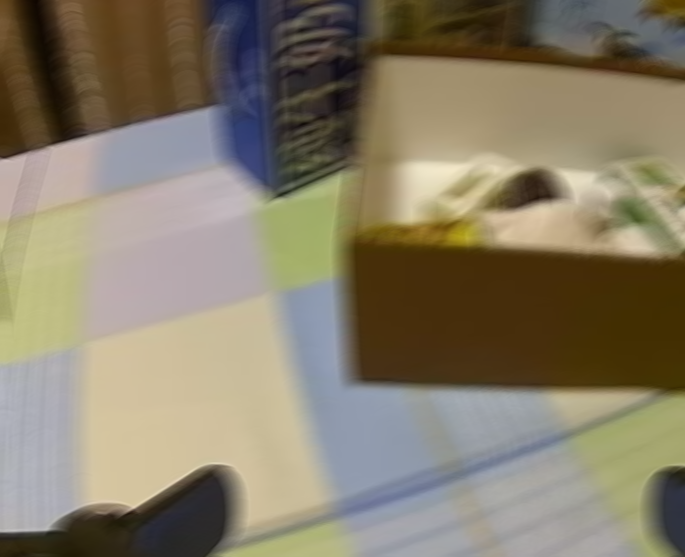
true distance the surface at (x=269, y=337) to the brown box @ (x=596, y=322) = 21.3cm
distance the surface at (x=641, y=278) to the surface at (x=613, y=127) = 25.5cm
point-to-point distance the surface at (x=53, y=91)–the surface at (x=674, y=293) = 152.6cm
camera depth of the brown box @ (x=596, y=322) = 33.7cm
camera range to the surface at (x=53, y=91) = 144.0cm
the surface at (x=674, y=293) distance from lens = 31.3cm
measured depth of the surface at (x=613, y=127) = 51.2cm
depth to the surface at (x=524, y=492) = 34.0cm
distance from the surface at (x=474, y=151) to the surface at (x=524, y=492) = 31.7cm
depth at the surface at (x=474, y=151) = 55.1cm
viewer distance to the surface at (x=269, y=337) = 43.0cm
